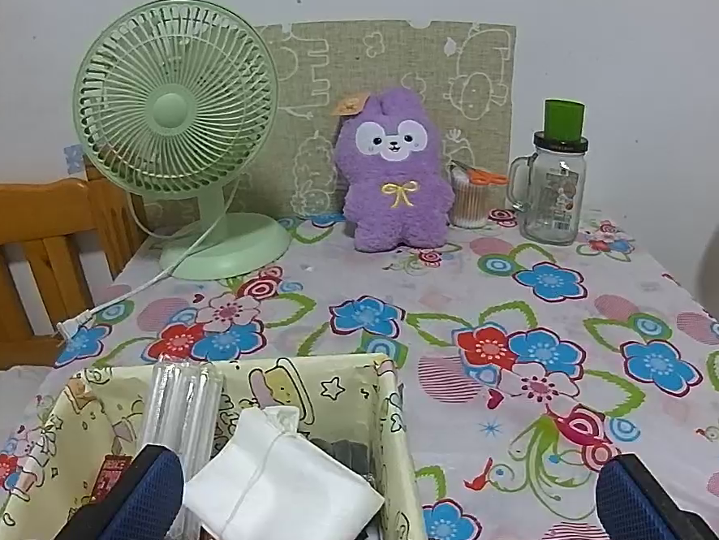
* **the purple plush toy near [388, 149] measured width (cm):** 12.1
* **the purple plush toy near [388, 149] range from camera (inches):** 23.8
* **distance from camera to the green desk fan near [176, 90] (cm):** 41.9
